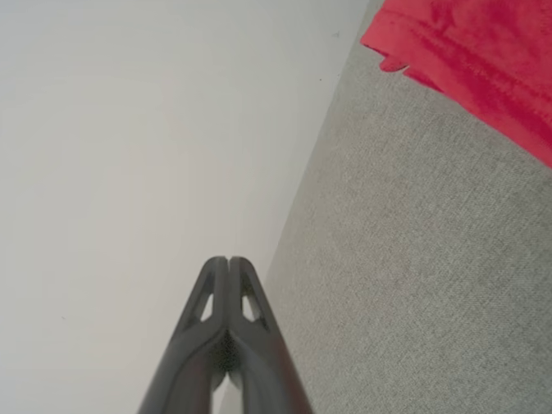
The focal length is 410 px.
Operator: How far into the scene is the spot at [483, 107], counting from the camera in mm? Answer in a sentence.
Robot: The spot at [483, 107] appears at a camera distance of 163mm.
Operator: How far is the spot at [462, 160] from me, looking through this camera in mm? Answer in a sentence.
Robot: The spot at [462, 160] is at a depth of 213mm.
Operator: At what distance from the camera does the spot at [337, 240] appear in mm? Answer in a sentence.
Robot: The spot at [337, 240] is at a depth of 325mm.
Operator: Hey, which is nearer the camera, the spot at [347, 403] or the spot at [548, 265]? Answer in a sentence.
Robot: Comparing how far the spot at [347, 403] and the spot at [548, 265] are from the camera, the nearer is the spot at [548, 265].
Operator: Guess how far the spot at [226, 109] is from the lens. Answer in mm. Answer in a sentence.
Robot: The spot at [226, 109] has a depth from the camera of 608mm.
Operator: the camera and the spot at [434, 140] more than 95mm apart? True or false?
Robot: True.
